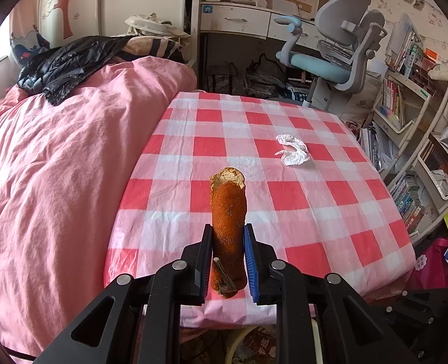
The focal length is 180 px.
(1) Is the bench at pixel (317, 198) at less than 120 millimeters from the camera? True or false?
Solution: false
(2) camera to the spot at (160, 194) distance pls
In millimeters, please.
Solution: 237 millimeters, roughly.
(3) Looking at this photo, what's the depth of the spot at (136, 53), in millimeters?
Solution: Looks like 495 millimeters.
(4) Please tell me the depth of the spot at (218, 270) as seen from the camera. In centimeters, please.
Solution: 10 centimeters, roughly.
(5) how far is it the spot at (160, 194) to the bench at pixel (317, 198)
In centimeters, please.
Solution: Around 23 centimeters, point to point.
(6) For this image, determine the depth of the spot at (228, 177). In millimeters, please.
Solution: It's roughly 130 millimeters from the lens.
